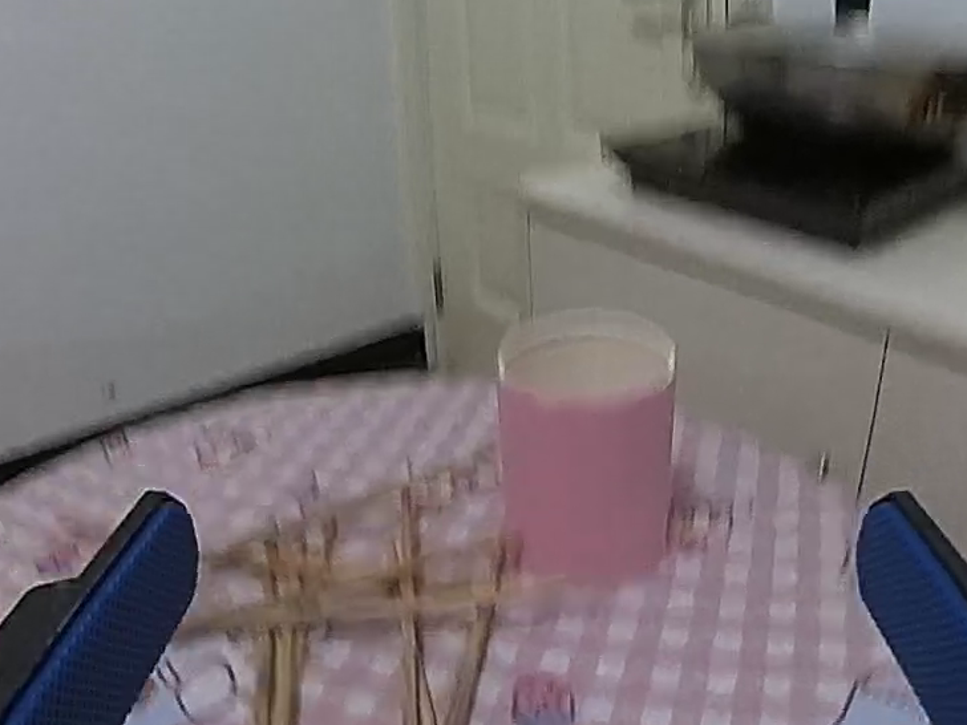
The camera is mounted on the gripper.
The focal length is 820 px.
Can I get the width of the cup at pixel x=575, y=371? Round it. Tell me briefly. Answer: It measures about 8 centimeters.
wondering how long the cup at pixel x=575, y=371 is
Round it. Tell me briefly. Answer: Around 13 centimeters long.
